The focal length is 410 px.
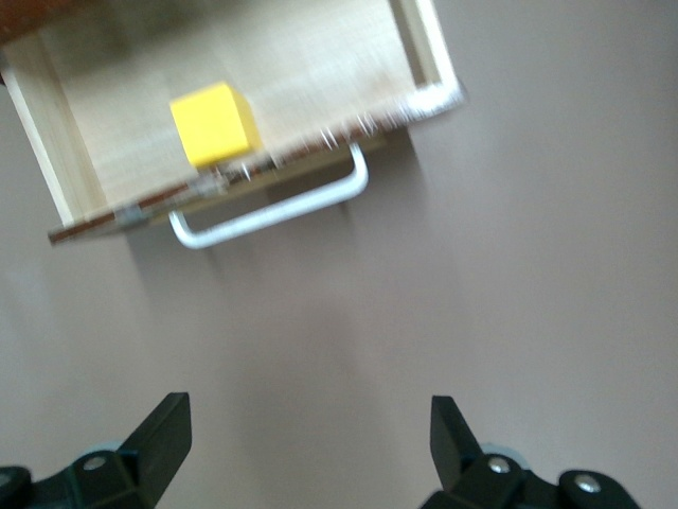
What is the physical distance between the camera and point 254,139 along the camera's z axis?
1.097 feet

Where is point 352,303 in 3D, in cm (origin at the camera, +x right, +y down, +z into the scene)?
(1.2, 5.5, 47.8)

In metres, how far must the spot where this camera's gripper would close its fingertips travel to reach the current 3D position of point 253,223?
0.201

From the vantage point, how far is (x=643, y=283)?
449mm

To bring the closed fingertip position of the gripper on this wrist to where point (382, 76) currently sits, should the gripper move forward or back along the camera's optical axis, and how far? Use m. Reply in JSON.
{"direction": "forward", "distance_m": 0.177}

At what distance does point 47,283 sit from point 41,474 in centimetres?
25.1

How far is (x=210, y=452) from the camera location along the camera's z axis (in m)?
0.506

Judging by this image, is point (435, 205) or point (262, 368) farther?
point (262, 368)

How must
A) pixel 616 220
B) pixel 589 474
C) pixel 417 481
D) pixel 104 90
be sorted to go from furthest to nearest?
pixel 417 481 > pixel 616 220 > pixel 104 90 > pixel 589 474

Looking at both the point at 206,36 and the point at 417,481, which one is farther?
the point at 417,481

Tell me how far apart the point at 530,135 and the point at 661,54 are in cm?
15.5

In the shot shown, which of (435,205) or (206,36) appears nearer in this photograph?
(206,36)

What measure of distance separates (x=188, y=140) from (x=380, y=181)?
223 mm

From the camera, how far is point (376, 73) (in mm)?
341

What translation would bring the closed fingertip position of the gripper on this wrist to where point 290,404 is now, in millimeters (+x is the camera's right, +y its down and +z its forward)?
(-51, 119, 329)

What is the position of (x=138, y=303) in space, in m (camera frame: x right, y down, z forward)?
(-0.249, 0.058, 0.500)

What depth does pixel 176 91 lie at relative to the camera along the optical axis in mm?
358

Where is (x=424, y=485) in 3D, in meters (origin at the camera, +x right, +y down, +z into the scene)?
(0.099, 0.273, 0.486)

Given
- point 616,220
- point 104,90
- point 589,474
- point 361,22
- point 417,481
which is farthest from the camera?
point 417,481

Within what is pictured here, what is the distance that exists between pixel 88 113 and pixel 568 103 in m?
0.483

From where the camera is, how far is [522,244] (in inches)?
17.99

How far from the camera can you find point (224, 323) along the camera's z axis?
1.616 feet

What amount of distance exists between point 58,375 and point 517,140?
24.56 inches

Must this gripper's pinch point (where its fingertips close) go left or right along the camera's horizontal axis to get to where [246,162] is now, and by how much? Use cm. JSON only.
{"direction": "left", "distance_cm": 6.3}

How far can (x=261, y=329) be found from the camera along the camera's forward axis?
0.489m

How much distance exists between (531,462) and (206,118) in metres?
0.501

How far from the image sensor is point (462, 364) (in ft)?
1.549
